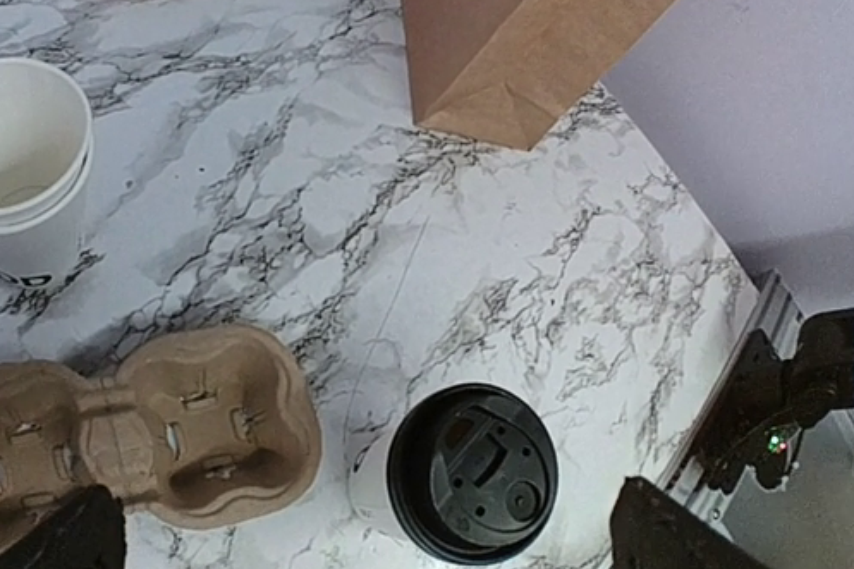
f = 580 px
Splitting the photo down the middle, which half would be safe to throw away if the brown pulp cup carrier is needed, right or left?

Right.

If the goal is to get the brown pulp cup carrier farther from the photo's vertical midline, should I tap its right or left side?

Right.

